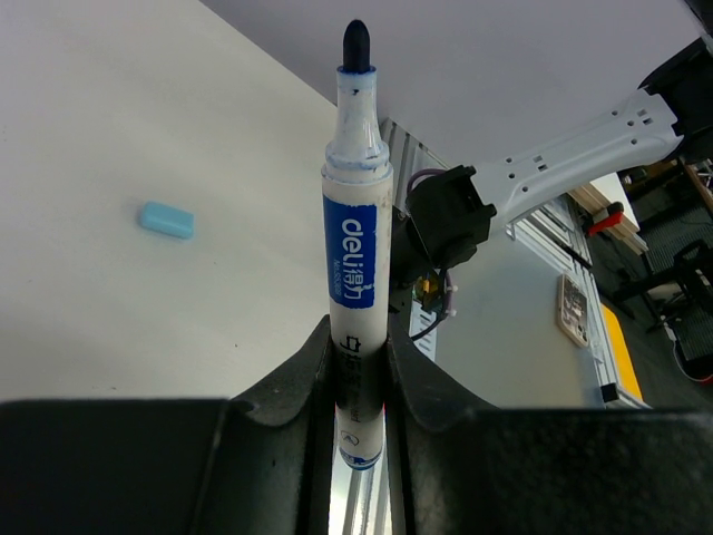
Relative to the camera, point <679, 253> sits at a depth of 3521 mm.
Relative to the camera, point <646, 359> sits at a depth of 3195 mm.
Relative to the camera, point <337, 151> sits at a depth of 88 mm.
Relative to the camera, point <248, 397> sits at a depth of 81 mm.
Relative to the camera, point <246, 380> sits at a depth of 361 mm.
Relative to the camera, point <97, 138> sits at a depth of 381 mm.
